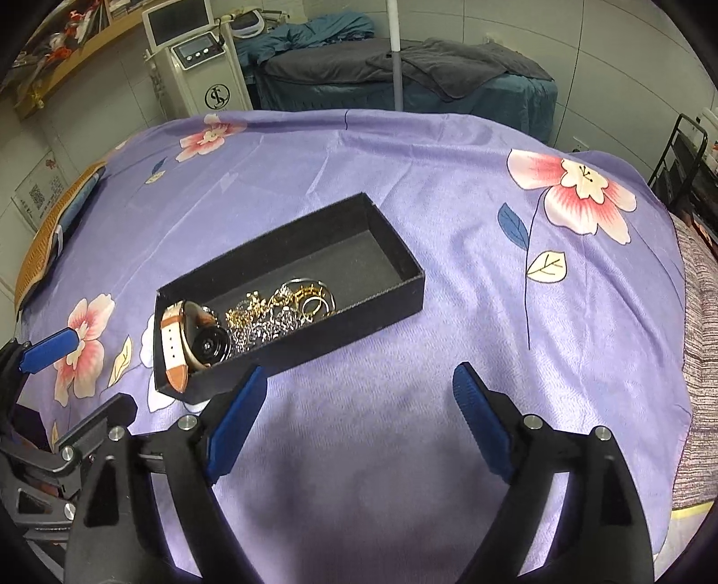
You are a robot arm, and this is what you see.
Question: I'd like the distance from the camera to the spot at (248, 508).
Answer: 12.7 centimeters

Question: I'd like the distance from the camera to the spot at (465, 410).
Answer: 10.2 centimeters

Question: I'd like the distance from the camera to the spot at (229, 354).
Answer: 19.1 centimeters

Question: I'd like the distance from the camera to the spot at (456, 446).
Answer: 13.4 centimeters

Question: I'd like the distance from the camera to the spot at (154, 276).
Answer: 25.6 centimeters

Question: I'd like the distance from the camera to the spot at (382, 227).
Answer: 20.1 centimeters

